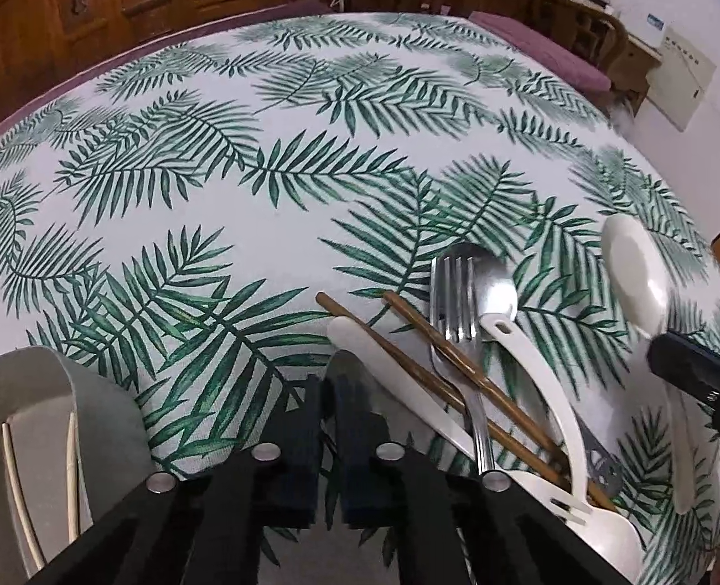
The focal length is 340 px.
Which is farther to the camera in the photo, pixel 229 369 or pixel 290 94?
pixel 290 94

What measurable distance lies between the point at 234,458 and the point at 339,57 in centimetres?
38.0

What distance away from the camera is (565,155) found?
0.817 ft

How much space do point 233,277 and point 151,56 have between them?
44.9cm

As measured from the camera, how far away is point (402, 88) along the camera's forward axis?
275 mm

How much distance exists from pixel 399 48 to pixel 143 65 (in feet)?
1.140

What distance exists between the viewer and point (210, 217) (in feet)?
0.604

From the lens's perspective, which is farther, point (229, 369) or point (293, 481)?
point (229, 369)

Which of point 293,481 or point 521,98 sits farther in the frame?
point 521,98

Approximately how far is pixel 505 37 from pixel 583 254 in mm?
862

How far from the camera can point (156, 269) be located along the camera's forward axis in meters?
0.164

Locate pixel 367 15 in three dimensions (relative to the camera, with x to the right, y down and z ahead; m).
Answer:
(0.025, -0.447, 0.415)

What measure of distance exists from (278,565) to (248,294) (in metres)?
0.127

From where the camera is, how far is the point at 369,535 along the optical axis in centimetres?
11.2

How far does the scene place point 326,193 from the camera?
0.197 metres

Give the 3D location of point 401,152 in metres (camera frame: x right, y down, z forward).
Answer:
(0.030, -0.097, 0.223)

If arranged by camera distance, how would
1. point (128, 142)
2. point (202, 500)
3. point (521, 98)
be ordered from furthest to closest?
point (521, 98) > point (128, 142) > point (202, 500)

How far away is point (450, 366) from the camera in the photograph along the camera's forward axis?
0.147 m

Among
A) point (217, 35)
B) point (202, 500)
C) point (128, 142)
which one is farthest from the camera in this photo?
point (217, 35)

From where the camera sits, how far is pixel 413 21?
16.23 inches

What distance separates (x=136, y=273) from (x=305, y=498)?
160 millimetres

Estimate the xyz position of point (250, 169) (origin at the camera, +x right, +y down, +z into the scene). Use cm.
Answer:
(-7.1, -8.2, 20.6)

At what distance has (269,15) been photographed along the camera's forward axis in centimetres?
71.6
